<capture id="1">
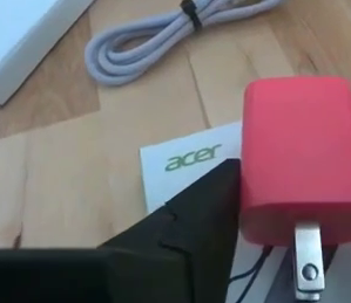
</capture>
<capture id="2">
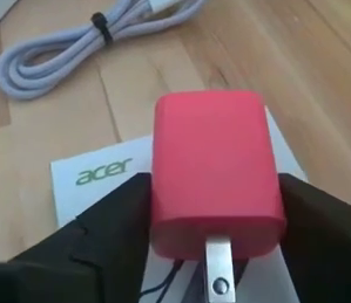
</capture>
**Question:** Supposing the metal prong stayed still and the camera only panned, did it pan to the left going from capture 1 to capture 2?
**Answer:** no

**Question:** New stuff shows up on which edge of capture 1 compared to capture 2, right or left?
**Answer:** left

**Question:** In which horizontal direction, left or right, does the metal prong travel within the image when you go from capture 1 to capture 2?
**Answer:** left

